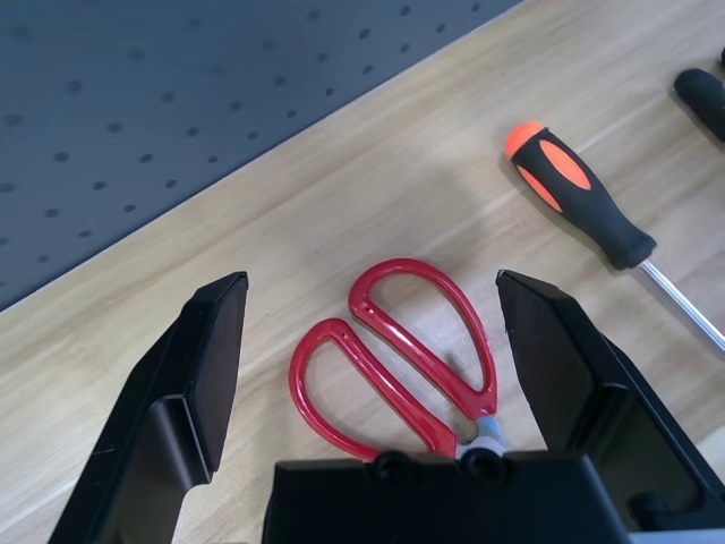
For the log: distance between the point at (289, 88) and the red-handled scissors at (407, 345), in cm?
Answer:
14.0 cm
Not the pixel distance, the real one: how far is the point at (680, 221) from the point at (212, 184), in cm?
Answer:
25.0 cm
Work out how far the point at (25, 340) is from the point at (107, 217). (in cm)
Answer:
8.1 cm
